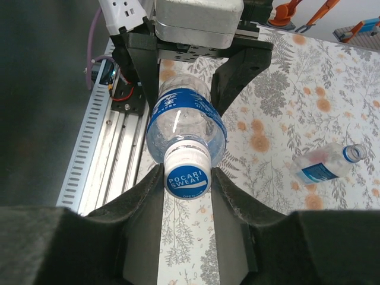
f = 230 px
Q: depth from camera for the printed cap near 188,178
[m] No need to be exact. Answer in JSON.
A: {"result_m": 0.14}
